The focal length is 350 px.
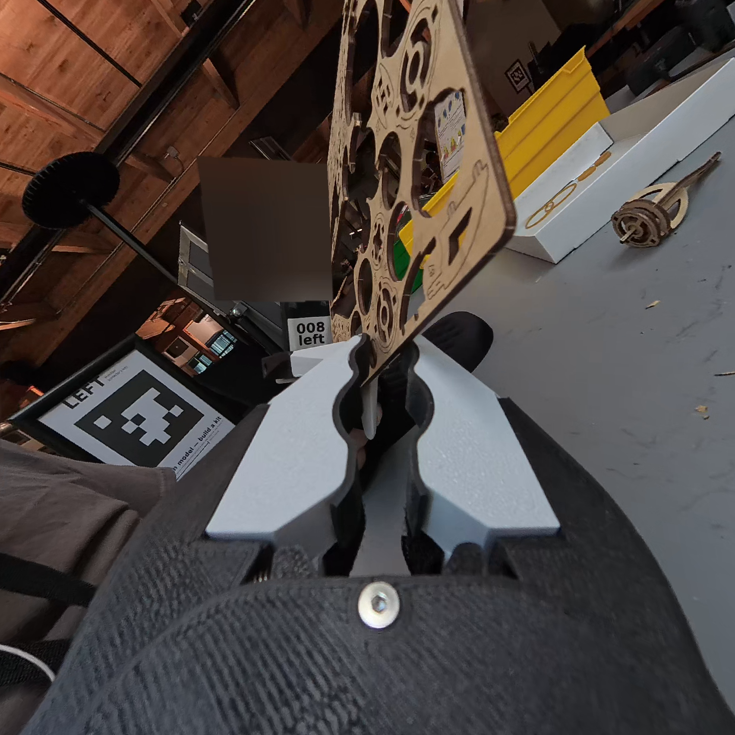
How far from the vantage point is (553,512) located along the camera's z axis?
0.213ft

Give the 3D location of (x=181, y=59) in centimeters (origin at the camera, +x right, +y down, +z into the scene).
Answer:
(-160.3, -269.8, 311.0)

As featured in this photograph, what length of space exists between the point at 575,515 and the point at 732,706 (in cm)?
6.3

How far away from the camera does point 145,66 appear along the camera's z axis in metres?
3.367

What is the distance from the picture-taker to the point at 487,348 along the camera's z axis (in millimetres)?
277

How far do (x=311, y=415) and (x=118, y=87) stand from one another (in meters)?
4.743

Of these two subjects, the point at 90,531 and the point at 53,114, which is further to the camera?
the point at 53,114

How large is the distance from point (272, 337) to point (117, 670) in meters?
0.797

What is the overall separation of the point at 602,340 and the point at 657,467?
0.285ft

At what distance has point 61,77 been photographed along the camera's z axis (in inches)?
113.91

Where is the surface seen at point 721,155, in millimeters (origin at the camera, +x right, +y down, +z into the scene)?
(237, -141, 216)

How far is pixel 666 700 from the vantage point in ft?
0.132

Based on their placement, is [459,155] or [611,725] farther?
[459,155]

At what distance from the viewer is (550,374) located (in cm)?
19.8

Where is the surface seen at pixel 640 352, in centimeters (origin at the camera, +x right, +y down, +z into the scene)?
(13.1, -0.7, 15.8)

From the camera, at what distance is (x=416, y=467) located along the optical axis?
0.076 metres

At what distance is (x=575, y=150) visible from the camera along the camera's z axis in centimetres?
40.0

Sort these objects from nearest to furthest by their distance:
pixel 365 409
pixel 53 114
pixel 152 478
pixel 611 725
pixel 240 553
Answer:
pixel 611 725
pixel 240 553
pixel 365 409
pixel 152 478
pixel 53 114

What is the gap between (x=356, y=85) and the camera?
0.159 meters

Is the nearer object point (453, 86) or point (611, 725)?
point (611, 725)

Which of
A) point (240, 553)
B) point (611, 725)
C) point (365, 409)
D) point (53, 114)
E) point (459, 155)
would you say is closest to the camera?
point (611, 725)

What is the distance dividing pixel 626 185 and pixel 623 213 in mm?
87

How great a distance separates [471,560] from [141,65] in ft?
15.819
